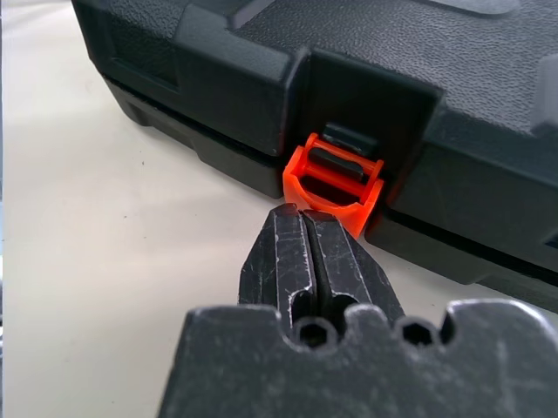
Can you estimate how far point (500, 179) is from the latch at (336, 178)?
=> 4.2 cm
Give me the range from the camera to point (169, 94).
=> 11.6 cm
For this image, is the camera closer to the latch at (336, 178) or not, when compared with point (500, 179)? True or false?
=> false
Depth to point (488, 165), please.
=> 7.8 cm
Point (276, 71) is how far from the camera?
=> 8.8 cm
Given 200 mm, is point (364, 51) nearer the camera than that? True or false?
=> true
